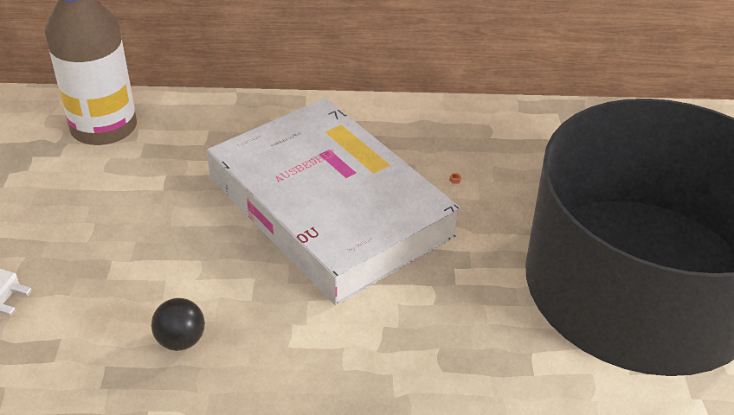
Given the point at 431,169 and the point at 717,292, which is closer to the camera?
the point at 717,292

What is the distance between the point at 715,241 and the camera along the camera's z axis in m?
0.787

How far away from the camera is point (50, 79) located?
1289 mm

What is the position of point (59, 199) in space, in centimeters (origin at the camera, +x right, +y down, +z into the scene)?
(-27.6, -0.7, 81.1)

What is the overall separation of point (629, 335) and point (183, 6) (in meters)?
0.787

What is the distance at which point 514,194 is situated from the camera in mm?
831

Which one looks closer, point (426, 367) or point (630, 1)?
point (426, 367)

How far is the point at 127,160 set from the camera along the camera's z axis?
852 millimetres

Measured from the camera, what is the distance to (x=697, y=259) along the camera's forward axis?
2.527 ft

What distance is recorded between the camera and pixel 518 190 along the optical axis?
83.5 centimetres

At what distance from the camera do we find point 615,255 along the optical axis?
622 millimetres

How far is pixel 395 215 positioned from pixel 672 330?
238 millimetres

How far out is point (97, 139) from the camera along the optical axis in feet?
2.829

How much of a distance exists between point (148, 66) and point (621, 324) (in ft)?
2.747

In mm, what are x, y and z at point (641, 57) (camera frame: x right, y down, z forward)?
(383, -209, 1260)

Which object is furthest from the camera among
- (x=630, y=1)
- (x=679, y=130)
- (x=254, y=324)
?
(x=630, y=1)

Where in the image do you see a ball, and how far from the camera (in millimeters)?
(177, 324), 665 millimeters

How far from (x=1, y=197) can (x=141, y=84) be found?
1.682 feet
